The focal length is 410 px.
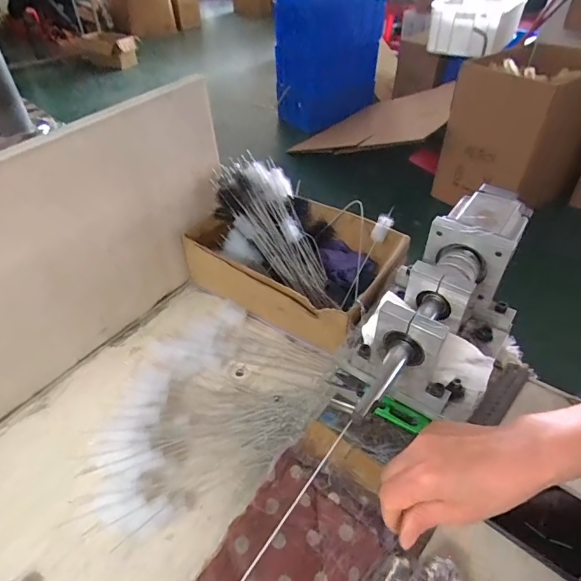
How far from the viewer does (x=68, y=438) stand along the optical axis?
1.450ft

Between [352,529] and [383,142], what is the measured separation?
2.147 m

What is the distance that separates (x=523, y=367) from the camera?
530 mm

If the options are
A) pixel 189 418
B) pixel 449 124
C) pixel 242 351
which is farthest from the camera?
pixel 449 124

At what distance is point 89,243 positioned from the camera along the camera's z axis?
0.495 metres

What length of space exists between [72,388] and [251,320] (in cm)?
24.6

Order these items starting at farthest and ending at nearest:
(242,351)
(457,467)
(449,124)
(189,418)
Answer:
(449,124), (242,351), (189,418), (457,467)

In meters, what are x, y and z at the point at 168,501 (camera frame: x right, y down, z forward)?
(-0.123, 0.212, 0.416)

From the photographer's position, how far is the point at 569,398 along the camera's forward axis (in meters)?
0.499

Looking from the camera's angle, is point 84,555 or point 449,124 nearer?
point 84,555

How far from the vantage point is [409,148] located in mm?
2193

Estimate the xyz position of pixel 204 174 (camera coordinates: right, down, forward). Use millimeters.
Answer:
(-125, -169, 603)

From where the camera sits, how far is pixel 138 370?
524 millimetres

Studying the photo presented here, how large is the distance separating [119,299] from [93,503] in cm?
26.2

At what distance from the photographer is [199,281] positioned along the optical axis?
64.5cm

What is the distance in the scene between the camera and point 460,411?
1.344 ft

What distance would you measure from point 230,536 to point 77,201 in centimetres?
37.2

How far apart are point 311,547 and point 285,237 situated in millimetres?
397

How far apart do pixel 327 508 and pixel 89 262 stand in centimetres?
38.6

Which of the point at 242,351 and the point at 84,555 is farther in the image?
the point at 242,351

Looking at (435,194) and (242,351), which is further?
(435,194)

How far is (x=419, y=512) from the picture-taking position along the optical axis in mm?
311

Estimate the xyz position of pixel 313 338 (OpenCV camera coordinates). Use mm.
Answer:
(30, 65, 559)
